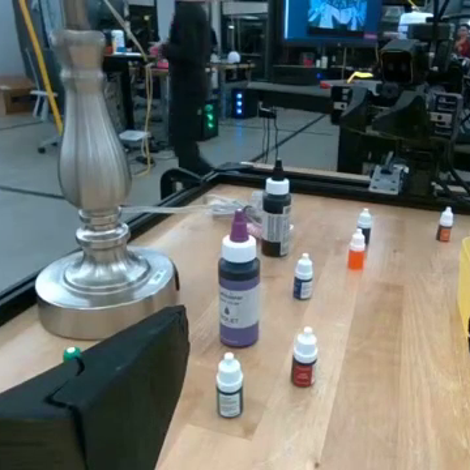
Find the gripper displacement, left-right and up-down in the camera view, that aligns it with the small bottle seen at (x=229, y=374). Answer in centimeters. Answer: 4.9 centimeters to the left; 12.5 centimeters down
Would a 29 centimeters advance of the TCP along its approach vector fall short of the purple bottle seen at (x=238, y=261)? Write 1 for yes and 0 for no. Answer: 0
Quick one: lateral offset from the jaws to the purple bottle seen at (x=238, y=261) in centimeters? Answer: 4.9 centimeters to the left
